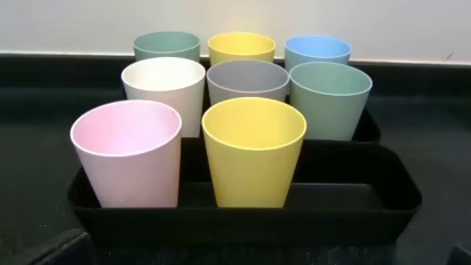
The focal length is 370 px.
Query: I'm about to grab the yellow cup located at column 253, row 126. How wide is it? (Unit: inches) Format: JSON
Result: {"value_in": 2.6}
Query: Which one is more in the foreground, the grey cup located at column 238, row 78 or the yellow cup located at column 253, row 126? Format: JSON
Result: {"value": "yellow cup"}
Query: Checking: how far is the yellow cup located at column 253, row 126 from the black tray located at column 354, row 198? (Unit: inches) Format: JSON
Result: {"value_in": 4.7}
